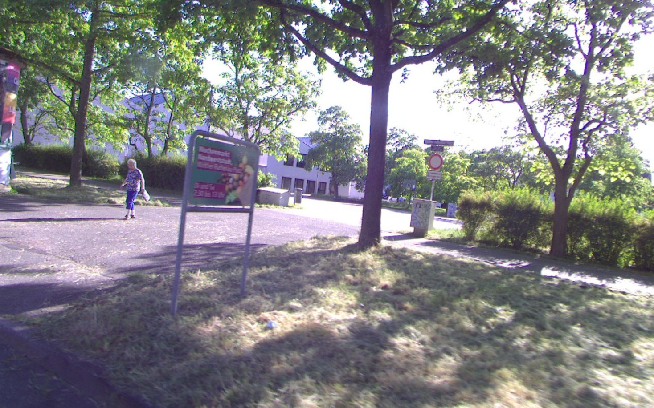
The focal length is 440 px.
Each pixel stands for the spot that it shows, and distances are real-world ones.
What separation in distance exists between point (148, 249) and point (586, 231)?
42.2 feet

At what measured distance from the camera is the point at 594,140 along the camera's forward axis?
14.2 metres

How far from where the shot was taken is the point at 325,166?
194 ft

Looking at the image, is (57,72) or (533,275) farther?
(57,72)

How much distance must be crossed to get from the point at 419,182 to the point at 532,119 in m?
45.4

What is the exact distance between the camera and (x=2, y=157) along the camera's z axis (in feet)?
43.8

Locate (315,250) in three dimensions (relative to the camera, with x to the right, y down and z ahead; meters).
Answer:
(-0.22, 0.89, 8.74)

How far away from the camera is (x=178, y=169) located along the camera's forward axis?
23840 mm

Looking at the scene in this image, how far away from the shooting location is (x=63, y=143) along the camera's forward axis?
38.1 meters

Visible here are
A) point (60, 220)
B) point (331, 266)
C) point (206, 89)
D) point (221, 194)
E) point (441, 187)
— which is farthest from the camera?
point (441, 187)

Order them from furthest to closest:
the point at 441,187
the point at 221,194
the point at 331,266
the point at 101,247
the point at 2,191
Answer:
the point at 441,187, the point at 2,191, the point at 101,247, the point at 331,266, the point at 221,194

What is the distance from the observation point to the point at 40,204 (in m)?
12.8

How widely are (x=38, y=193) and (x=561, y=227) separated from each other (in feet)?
54.6

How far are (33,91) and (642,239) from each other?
31642mm

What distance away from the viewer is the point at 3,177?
13.5 metres

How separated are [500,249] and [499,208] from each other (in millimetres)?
1538

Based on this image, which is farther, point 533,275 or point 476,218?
point 476,218

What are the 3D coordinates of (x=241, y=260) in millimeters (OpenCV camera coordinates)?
(-1397, 896, 7263)

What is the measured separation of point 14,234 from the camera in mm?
8424

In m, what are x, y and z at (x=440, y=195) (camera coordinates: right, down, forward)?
(14.12, -1.07, 54.01)

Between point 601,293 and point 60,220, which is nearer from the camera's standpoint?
point 601,293

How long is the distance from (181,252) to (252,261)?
5.60 ft

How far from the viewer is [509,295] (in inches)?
265
